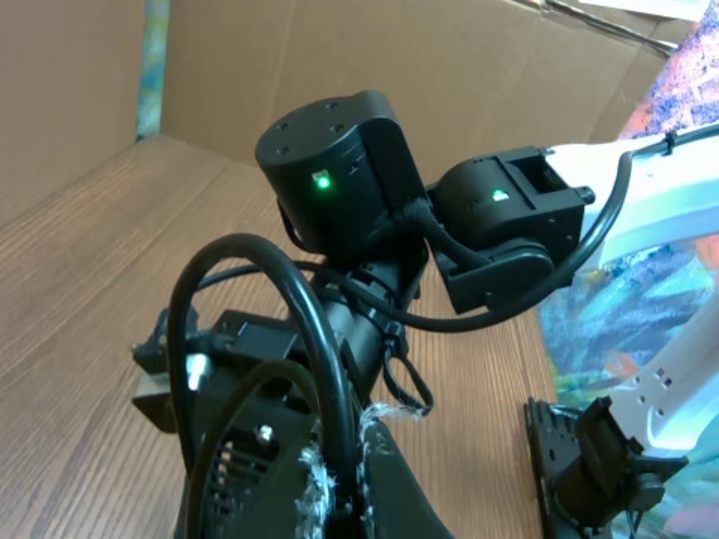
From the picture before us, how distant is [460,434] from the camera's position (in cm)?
60.3

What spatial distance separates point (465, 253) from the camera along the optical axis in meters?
0.244

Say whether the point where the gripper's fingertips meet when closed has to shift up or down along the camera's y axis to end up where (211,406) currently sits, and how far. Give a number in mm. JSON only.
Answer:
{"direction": "down", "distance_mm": 27}

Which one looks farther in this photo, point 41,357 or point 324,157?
point 41,357

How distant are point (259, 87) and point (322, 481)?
92.2cm

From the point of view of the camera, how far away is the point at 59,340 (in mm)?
529

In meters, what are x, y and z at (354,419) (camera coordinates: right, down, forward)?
(-0.001, 0.026, 0.083)

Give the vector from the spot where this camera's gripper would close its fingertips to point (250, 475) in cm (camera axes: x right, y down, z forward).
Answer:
(-4.5, 5.4, 11.2)

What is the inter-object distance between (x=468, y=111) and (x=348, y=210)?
2.289 ft

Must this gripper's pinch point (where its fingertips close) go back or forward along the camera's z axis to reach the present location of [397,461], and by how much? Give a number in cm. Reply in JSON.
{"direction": "back", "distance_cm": 2.2}

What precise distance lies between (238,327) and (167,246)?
546 millimetres

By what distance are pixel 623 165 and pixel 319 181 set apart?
16.5 centimetres

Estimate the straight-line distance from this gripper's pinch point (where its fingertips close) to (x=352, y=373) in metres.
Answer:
0.115

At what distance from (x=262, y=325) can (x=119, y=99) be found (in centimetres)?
76.2

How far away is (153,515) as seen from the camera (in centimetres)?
42.2

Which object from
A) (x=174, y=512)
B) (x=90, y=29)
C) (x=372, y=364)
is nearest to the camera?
(x=372, y=364)

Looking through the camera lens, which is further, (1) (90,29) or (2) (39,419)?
(1) (90,29)

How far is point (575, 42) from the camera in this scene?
77.3cm

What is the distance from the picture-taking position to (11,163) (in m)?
0.610

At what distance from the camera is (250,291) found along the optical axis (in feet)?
2.270

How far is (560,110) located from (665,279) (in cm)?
45.4

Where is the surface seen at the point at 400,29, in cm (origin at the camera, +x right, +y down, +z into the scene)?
(6.8, -39.7, 80.1)

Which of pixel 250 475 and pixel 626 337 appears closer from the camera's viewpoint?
pixel 250 475

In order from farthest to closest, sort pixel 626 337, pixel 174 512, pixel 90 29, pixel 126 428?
pixel 626 337 → pixel 90 29 → pixel 126 428 → pixel 174 512

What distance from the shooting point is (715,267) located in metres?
0.983

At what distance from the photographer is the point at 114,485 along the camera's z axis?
43.1 cm

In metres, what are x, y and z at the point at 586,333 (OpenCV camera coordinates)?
(0.519, 0.146, 1.114)
